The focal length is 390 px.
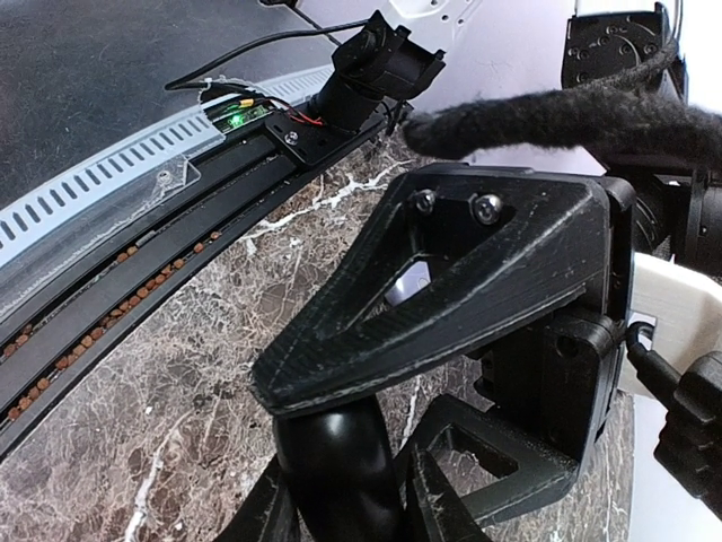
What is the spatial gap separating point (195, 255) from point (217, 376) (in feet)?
0.304

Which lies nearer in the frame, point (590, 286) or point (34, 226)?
point (590, 286)

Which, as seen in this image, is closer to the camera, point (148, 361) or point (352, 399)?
point (352, 399)

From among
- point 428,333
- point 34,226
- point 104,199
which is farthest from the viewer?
point 104,199

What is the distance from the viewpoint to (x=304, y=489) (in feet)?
0.232

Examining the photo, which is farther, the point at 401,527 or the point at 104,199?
the point at 104,199

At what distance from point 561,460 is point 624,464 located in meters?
0.606

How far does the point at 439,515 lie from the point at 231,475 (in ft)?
0.607

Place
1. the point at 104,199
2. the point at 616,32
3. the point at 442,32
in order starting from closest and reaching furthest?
the point at 616,32
the point at 104,199
the point at 442,32

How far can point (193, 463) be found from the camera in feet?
0.647

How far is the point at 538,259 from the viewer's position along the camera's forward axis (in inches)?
2.82

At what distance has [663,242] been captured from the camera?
0.396ft

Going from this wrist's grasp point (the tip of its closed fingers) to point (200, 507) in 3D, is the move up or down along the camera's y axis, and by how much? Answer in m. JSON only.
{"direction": "down", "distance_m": 0.085}

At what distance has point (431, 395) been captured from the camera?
12.76 inches

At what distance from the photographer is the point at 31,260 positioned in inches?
7.33

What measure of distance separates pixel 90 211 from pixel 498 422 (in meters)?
0.271

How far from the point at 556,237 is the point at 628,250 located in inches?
1.39

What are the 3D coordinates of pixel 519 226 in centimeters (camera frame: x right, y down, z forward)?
(3.6, -1.0, 7.7)

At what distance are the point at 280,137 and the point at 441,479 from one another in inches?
13.66

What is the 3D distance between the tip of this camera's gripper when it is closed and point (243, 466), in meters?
0.152

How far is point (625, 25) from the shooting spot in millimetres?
124

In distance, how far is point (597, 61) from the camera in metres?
0.136

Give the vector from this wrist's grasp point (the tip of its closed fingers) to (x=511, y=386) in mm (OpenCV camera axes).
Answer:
(54, -13, 25)

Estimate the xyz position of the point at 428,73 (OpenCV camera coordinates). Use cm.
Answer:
(7.5, -19.1, 33.6)

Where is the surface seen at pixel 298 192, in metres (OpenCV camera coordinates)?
(-0.048, -0.073, 0.350)

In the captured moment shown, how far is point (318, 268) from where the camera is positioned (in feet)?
1.055

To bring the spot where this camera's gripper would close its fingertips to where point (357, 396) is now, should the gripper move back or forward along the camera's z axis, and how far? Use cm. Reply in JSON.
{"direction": "back", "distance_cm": 2.1}
